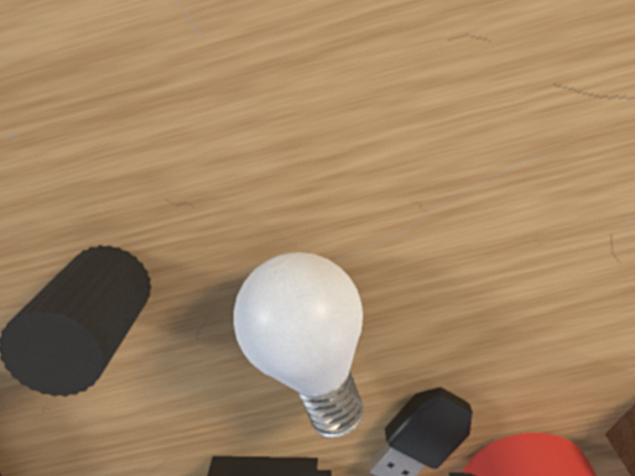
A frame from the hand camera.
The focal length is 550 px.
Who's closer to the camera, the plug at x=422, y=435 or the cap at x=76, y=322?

The cap

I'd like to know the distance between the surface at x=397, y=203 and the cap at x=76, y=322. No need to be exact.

About 7 cm

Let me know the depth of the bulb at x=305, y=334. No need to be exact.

About 11 cm

